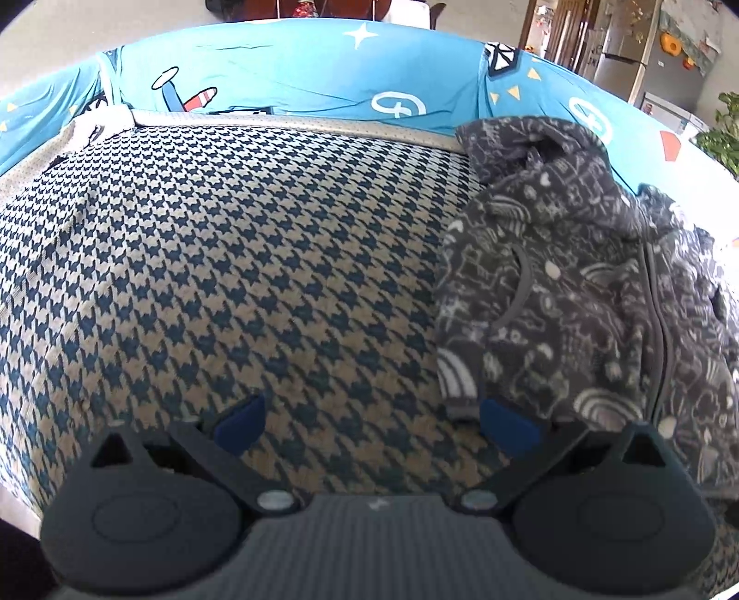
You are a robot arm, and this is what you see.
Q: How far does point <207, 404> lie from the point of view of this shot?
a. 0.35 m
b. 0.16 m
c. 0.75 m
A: b
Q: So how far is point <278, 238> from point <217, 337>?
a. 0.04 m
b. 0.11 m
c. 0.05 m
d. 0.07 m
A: b
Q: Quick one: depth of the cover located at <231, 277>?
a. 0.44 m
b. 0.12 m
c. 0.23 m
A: c
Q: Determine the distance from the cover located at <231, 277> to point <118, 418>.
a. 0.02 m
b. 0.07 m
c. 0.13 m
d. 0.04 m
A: c
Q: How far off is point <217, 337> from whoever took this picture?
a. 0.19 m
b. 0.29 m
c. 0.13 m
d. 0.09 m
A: a
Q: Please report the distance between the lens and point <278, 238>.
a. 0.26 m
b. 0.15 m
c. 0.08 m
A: a
